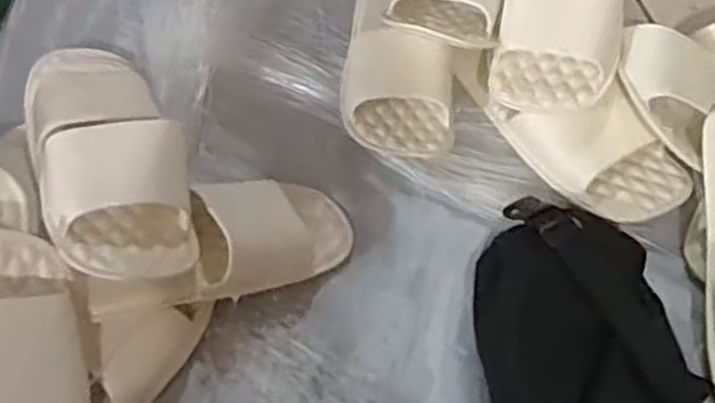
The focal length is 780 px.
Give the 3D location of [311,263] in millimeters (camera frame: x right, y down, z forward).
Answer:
(-35, 46, 597)

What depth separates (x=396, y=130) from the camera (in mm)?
661

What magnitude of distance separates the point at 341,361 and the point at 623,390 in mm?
195

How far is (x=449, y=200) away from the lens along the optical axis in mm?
641

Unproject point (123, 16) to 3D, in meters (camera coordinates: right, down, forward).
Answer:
(-0.229, -0.182, 0.759)

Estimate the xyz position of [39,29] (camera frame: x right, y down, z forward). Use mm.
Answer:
(-306, -166, 751)

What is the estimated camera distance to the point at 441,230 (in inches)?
24.67

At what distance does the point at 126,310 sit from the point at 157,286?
2.7 centimetres

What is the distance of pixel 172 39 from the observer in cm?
71.9

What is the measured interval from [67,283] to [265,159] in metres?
0.197

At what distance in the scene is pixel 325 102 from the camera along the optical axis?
69.2 cm

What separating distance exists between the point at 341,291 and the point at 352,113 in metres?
0.161

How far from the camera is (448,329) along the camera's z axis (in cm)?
58.6

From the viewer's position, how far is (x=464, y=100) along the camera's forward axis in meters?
0.696

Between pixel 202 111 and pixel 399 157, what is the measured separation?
0.174 meters

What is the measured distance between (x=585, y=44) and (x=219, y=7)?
0.345 meters

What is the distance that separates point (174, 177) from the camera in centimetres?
56.9

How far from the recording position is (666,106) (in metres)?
0.664
